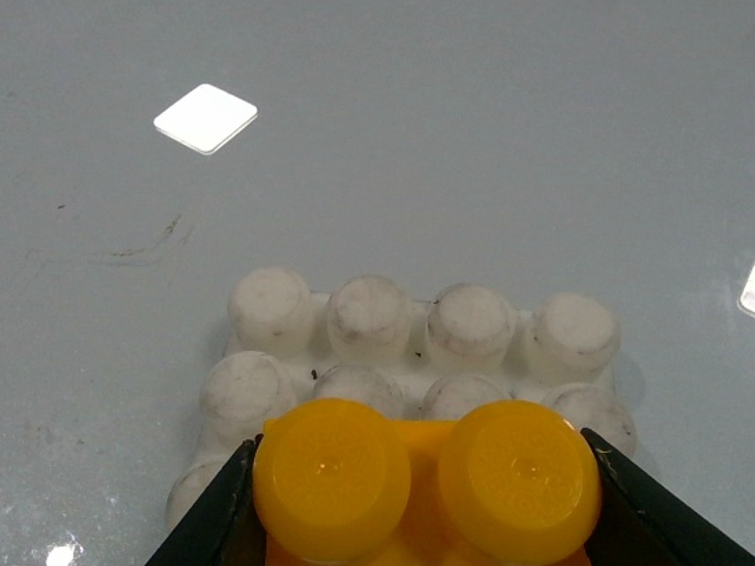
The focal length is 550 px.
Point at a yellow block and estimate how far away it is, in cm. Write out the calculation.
Position in the image: (482, 503)
Opposite edges: (256, 496), (599, 496)
Size in pixels = 599 - 256 = 343 px
Actual size ≈ 5.2 cm
Depth = focal length × actual size / size in pixels = 550 × 5.2 / 343 = 8.3 cm
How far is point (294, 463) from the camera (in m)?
0.087
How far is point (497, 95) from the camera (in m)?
0.277
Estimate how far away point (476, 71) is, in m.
0.289
